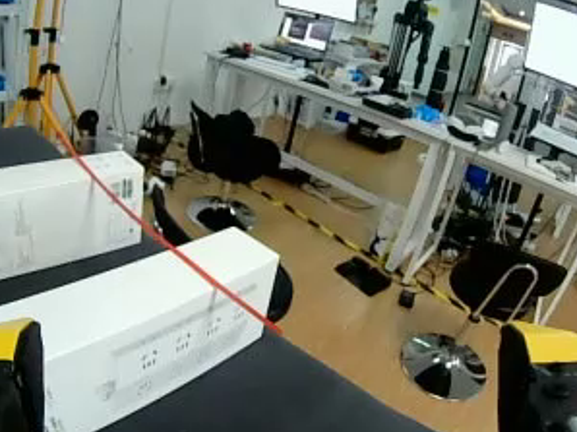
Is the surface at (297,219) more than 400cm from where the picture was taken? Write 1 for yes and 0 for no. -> 0
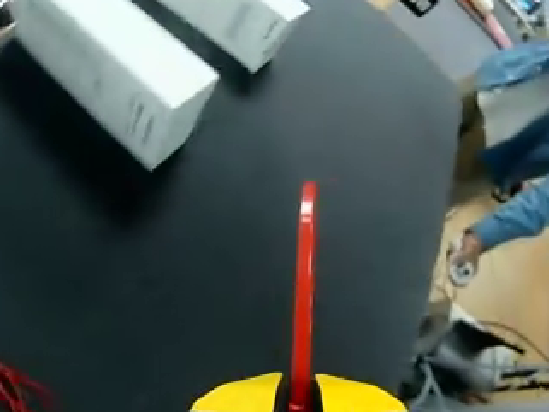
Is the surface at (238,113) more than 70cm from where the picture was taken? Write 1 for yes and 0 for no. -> 0
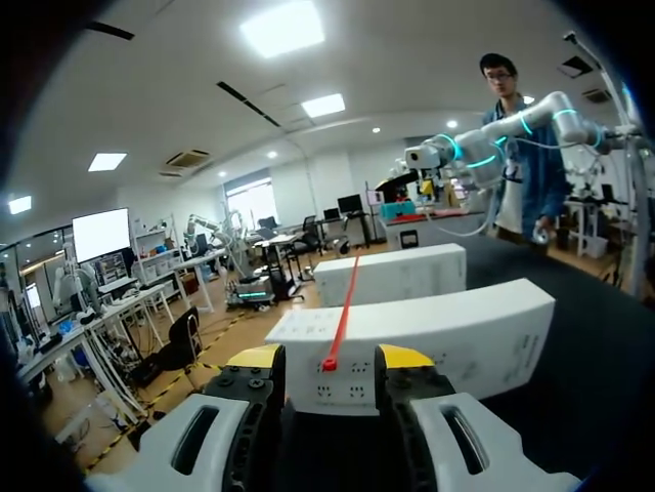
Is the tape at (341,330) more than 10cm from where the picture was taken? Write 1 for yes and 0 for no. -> 1
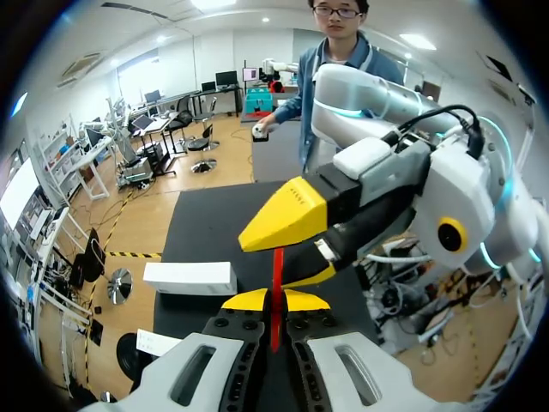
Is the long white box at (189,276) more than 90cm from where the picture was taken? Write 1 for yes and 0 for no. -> 0
